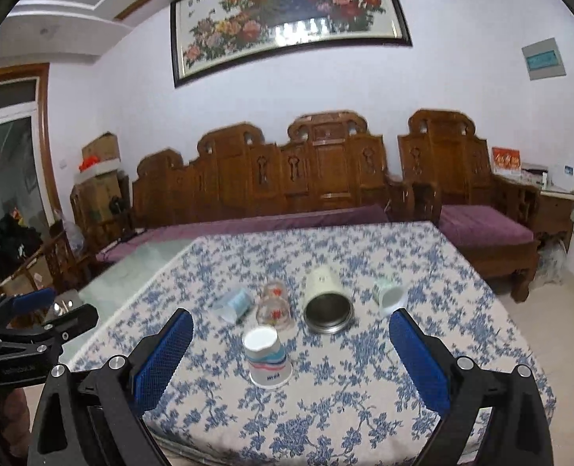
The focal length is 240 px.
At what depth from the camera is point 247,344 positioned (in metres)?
0.313

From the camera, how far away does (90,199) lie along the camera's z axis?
1618 millimetres

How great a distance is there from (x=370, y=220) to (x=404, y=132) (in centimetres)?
70.8

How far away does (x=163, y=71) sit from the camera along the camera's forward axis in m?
1.558

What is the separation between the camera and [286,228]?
53.01 inches

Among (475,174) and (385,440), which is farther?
(475,174)

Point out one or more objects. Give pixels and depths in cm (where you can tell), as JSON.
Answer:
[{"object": "cream steel-lined mug", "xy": [326, 306], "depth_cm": 44.6}, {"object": "clear plastic cup", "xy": [235, 304]}, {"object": "small pale green cup", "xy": [389, 297], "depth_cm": 43.0}, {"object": "framed flower painting", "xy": [288, 22]}, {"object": "striped paper cup", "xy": [268, 358], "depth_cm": 30.8}, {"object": "blue-flowered tablecloth", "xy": [332, 404], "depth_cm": 27.7}]

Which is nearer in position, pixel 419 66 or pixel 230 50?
pixel 419 66

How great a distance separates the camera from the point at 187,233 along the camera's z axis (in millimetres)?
1557

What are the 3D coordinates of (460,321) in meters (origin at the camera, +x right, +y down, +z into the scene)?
(0.336, 0.168, 0.360)

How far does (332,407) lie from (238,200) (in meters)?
1.552

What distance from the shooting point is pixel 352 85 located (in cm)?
136.9

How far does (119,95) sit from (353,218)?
8.044 feet

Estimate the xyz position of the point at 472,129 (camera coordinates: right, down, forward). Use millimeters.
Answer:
(1275, -740, 1209)

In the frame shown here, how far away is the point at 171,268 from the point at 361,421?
2.495 feet

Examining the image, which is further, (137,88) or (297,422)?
(137,88)

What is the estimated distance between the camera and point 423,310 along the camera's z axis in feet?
1.384

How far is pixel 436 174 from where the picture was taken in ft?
4.433
